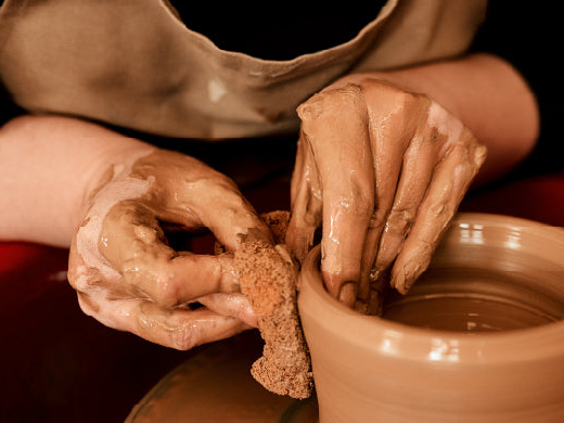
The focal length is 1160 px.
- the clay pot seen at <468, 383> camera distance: 46.1 cm
